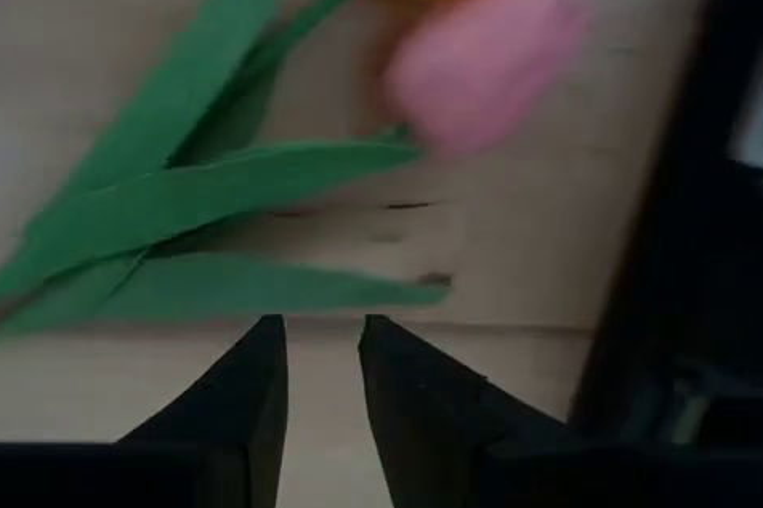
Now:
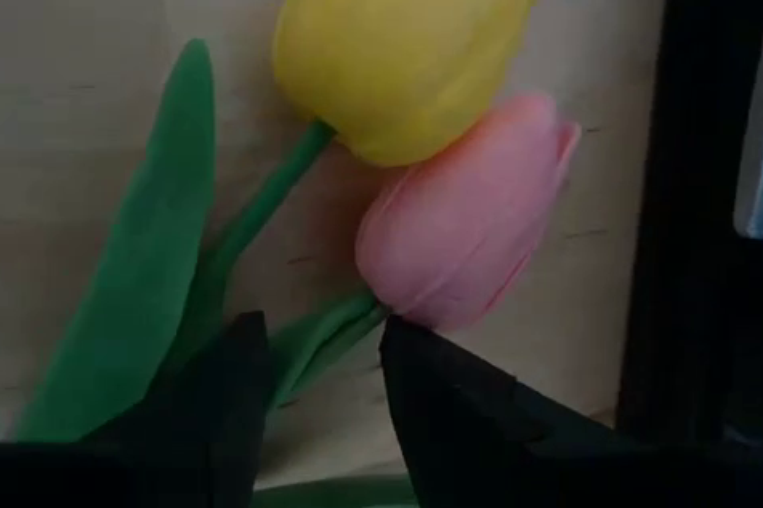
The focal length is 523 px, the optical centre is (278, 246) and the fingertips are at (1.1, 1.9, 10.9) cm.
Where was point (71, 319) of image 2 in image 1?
[144, 89]
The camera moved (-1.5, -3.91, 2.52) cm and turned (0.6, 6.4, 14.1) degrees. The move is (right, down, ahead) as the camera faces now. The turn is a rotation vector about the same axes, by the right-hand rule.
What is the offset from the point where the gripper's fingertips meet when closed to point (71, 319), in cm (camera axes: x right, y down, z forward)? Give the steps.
Match in image 1: (144, 89)
Lens distortion: small
With the camera's turn undone = (144, 89) rotated by (-0.6, -6.4, -14.1) degrees = (45, 135)
Disparity in y = 135 - 319 = -184 px
Pixels from centre = 135 - 246 = -111 px
Depth = (focal length * move down - pixels from centre * move ahead) / disparity = (523 * (-3.91) - (-111) * 2.52) / (-184) = (-2044.93 - (-279.72)) / (-184) = -1765.21 / (-184) = 9.6 cm
Right of the camera = (x - centre x) * depth / focal length = (71 - 278) * 9.6 / 523 = -3.8 cm
Down from the camera = (y - centre y) * depth / focal length = (319 - 246) * 9.6 / 523 = 1.3 cm
From the fingertips = (right, down, depth) - fingertips = (-3.8, 1.3, 9.6) - (1.1, 1.9, 10.9) = (-4.9, -0.6, -1.3) cm
Between the fingers? maybe
